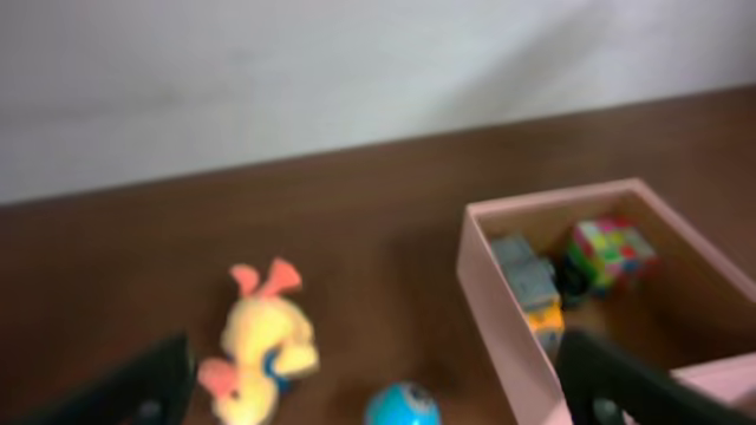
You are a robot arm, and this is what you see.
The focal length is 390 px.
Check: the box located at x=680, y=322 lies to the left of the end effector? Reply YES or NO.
NO
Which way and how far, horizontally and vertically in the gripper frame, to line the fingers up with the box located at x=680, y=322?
right by 288 mm, down by 182 mm
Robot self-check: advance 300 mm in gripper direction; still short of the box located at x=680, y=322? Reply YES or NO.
NO
